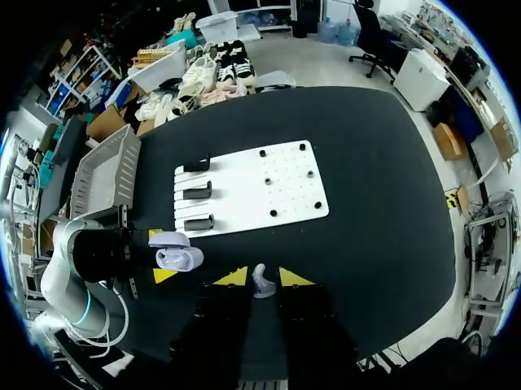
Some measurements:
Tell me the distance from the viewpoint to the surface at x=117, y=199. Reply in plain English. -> I'd say 0.292 metres.
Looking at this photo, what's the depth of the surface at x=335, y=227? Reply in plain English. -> It's about 0.295 metres away.
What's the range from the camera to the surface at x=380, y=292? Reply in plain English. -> Approximately 0.254 metres.
